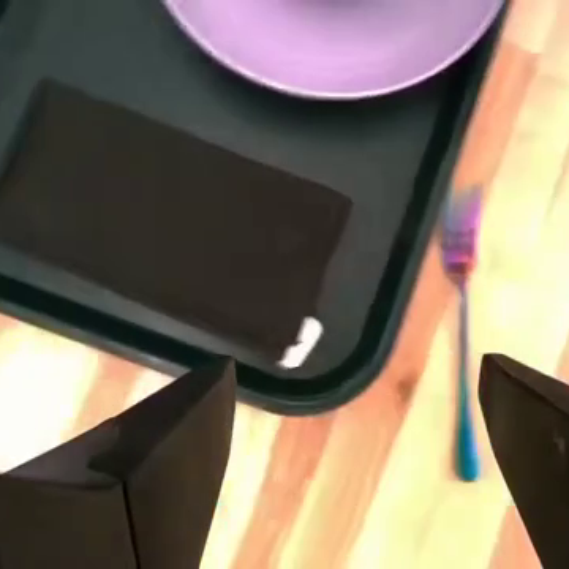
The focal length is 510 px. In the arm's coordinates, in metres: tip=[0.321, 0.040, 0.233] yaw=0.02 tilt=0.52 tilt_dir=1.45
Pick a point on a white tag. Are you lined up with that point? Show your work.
White tag: at (301, 343)
Going straight down, the gripper lands at: (306, 377)
Offset right in the picture ≈ -0.004 m
Offset up in the picture ≈ 0.022 m
Picture right, in the arm's axes = (cos(yaw), sin(yaw)) = (cos(0.02), sin(0.02)) = (1.000, 0.020)
Picture up, in the arm's axes = (-sin(yaw), cos(yaw)) = (-0.020, 1.000)
Move = offset right × picture right + offset up × picture up = -0.004 × (1.000, 0.020) + 0.022 × (-0.020, 1.000) = (-0.004, 0.022) m
New position = tip + move = (0.321, 0.040) + (-0.004, 0.022) = (0.317, 0.062) m
Distance to move = √((-0.004)² + 0.022²) = 0.022 m
Lined up (within 0.02 m)? 0.022 ≥ 0.02, so no
